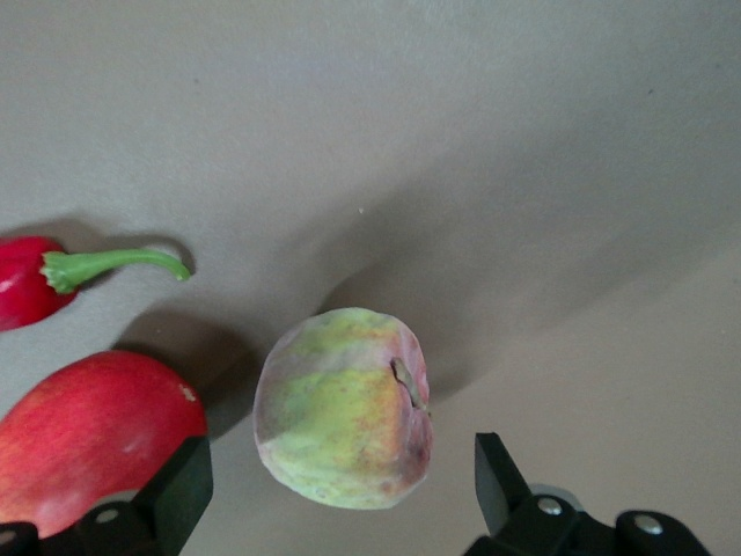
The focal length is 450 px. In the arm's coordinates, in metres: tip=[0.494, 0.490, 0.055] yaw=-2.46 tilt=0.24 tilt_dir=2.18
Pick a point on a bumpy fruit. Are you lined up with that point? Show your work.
Bumpy fruit: pixel (343, 428)
Going straight down, the gripper lands at: (343, 442)
Offset right in the image ≈ 0.002 m
Offset up in the image ≈ 0.019 m
Image right, in the arm's axes = (cos(yaw), sin(yaw)) = (cos(-2.46), sin(-2.46)) = (-0.777, -0.630)
Image up, in the arm's axes = (-sin(yaw), cos(yaw)) = (0.630, -0.777)
Move = offset right · image right + offset up · image up = 0.002 · (-0.777, -0.630) + 0.019 · (0.630, -0.777) = (0.010, -0.016) m
New position = tip + move = (0.494, 0.490) + (0.010, -0.016) = (0.504, 0.474) m
Length of the move = √(0.010² + (-0.016)²) = 0.019 m
Lined up (within 0.02 m)? 0.019 < 0.02, so yes
